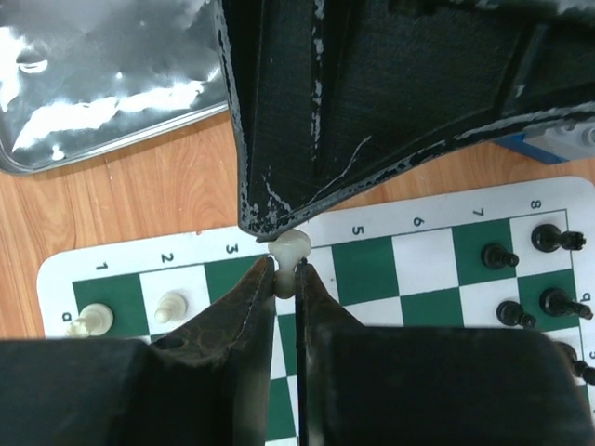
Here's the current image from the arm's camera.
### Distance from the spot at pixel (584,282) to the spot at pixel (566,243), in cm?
roughly 4.6 cm

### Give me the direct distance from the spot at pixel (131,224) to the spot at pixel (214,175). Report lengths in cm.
roughly 5.5 cm

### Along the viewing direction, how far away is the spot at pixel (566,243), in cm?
roughly 21.9 cm

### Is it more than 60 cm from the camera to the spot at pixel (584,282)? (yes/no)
no

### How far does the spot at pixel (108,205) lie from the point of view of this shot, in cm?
roughly 22.7 cm

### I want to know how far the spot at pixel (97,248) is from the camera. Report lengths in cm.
roughly 22.7 cm

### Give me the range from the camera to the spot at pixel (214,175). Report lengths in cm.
roughly 23.0 cm

